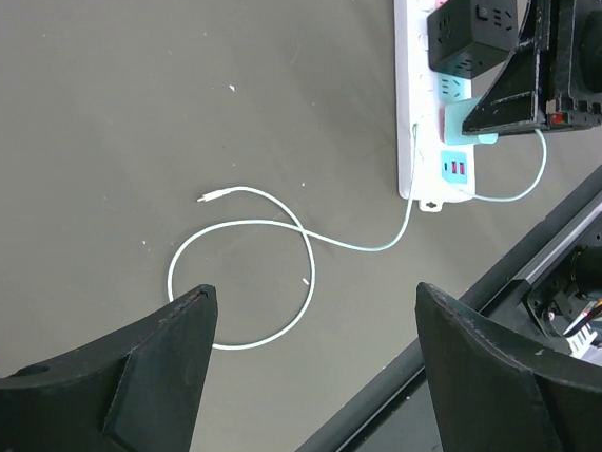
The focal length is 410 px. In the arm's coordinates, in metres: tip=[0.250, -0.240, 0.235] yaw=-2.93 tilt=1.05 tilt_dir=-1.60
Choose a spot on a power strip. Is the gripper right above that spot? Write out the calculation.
Power strip: pixel (439, 166)
Where the gripper would land: (221, 294)
Offset right in the image ~ 0.206 m
Offset up in the image ~ 0.127 m
Image right, in the arm's axes = (cos(yaw), sin(yaw)) = (cos(-2.93), sin(-2.93)) = (-0.978, -0.210)
Image up, in the arm's axes = (-sin(yaw), cos(yaw)) = (0.210, -0.978)
Move = offset right * image right + offset up * image up = 0.206 * (-0.978, -0.210) + 0.127 * (0.210, -0.978) = (-0.175, -0.167) m
Goal = tip + move = (0.250, -0.240) + (-0.175, -0.167) = (0.075, -0.407) m
Length of the move = sqrt((-0.175)**2 + (-0.167)**2) = 0.242 m
Lined up (within 0.02 m)? 0.242 >= 0.02, so no
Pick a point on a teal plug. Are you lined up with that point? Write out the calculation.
Teal plug: pixel (458, 111)
Where the gripper would land: (221, 294)
Offset right in the image ~ 0.211 m
Offset up in the image ~ 0.174 m
Image right, in the arm's axes = (cos(yaw), sin(yaw)) = (cos(-2.93), sin(-2.93)) = (-0.978, -0.210)
Image up, in the arm's axes = (-sin(yaw), cos(yaw)) = (0.210, -0.978)
Move = offset right * image right + offset up * image up = 0.211 * (-0.978, -0.210) + 0.174 * (0.210, -0.978) = (-0.170, -0.214) m
Goal = tip + move = (0.250, -0.240) + (-0.170, -0.214) = (0.080, -0.454) m
Length of the move = sqrt((-0.170)**2 + (-0.214)**2) = 0.273 m
Lined up (within 0.02 m)? 0.273 >= 0.02, so no
